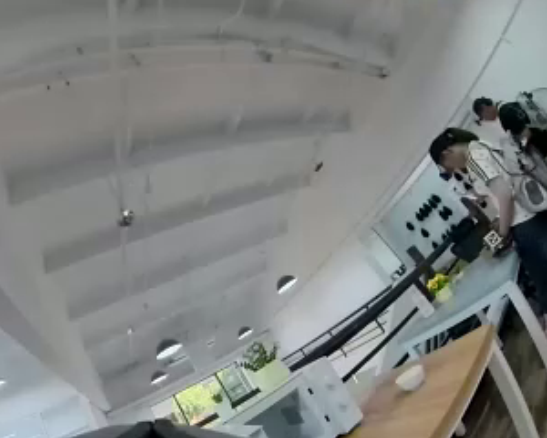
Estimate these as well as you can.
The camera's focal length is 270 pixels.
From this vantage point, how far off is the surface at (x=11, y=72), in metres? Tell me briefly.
Seen from the camera, the surface at (x=11, y=72) lies at a depth of 1.253 metres.
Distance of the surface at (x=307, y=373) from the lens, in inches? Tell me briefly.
In this image, the depth of the surface at (x=307, y=373) is roughly 32.5 inches.
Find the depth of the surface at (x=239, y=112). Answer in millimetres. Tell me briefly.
The z-distance from the camera to the surface at (x=239, y=112) is 3451 millimetres.
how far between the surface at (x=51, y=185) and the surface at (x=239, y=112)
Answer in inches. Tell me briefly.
The distance of the surface at (x=51, y=185) from the surface at (x=239, y=112) is about 91.8 inches.
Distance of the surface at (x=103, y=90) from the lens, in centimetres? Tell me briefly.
The surface at (x=103, y=90) appears at a camera distance of 202.9 centimetres.
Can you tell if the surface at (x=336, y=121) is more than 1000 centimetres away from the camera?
No
